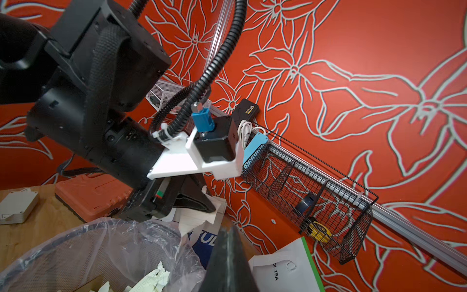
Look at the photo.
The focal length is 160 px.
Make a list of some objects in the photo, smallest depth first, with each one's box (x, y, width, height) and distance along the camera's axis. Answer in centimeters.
- trash bin with liner: [0, 218, 205, 74], 28.5 cm
- yellow tape measure: [307, 221, 25, 22], 42.3 cm
- orange plastic case: [55, 174, 77, 48], 54.0 cm
- black wire basket: [242, 143, 135, 122], 54.1 cm

